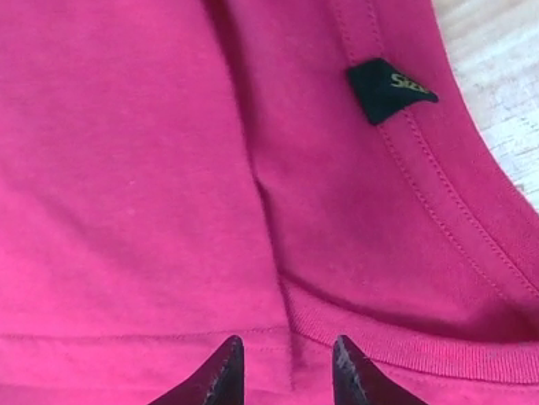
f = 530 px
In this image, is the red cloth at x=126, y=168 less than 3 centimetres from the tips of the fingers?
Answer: no
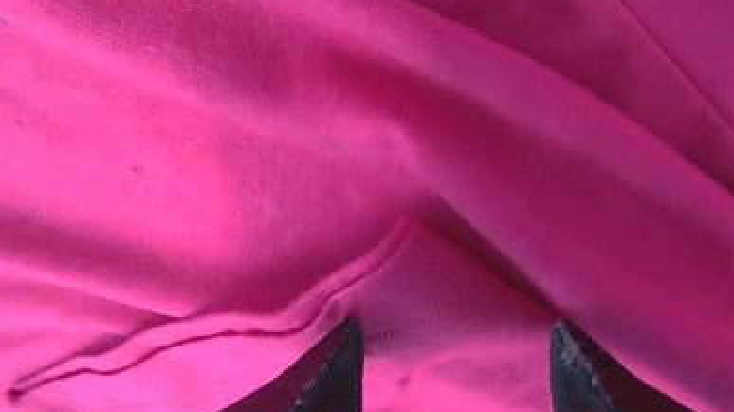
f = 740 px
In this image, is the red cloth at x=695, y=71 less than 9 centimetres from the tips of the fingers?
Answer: yes
